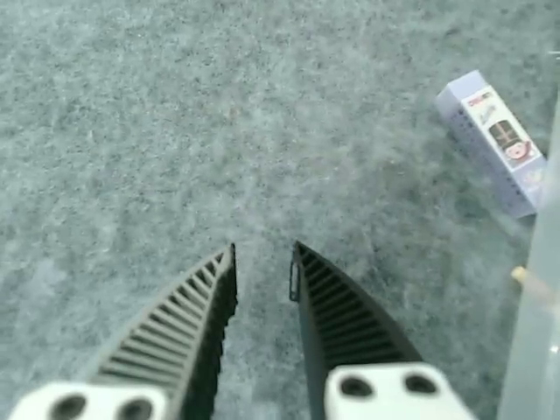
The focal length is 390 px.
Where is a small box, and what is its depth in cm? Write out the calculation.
Pixel: (493, 141)
Opposite edges: (453, 79), (538, 203)
Apparent size = sqrt((538 - 453)^2 + (203 - 79)^2) = 150 px
Physical size ≈ 6.1 cm
Depth = focal length * physical size / apparent size = 390 * 6.1 / 150 = 15.9 cm
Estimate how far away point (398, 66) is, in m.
0.18
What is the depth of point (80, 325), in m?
0.16
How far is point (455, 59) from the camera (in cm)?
18.3
